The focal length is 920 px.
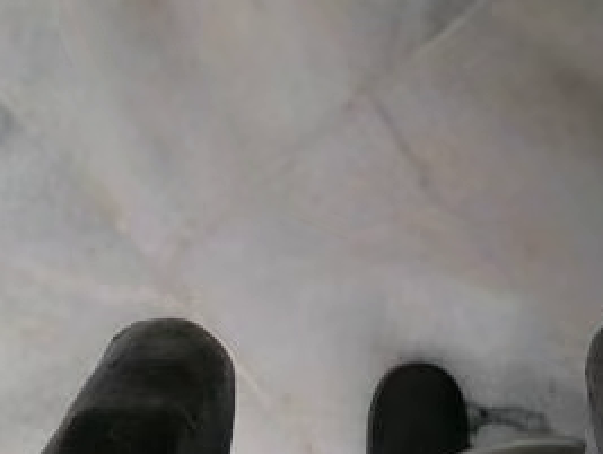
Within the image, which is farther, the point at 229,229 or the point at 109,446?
the point at 229,229

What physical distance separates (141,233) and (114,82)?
0.108 meters

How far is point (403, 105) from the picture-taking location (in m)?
0.649

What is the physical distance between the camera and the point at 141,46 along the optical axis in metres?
0.664

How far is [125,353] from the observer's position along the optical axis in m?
0.091

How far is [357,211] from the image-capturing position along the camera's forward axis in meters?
0.644

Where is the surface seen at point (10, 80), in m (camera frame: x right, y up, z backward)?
(-0.203, 0.101, -0.667)

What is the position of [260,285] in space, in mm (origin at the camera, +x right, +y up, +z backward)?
(-28, -42, -642)

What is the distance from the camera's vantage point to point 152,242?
0.649 metres

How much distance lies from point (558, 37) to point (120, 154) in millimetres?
317

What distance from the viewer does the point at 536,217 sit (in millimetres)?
637

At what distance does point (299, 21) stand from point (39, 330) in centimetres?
28.2

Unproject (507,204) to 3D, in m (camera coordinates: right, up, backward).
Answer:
(0.144, 0.015, -0.639)

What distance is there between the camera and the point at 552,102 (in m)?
0.643

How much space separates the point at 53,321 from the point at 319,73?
25.4 centimetres

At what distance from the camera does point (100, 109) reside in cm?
66.1

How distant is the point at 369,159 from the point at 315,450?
207mm

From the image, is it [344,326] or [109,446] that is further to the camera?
[344,326]

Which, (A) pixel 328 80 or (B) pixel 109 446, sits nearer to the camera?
(B) pixel 109 446

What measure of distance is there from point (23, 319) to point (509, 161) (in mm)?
357

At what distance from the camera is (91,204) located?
654mm
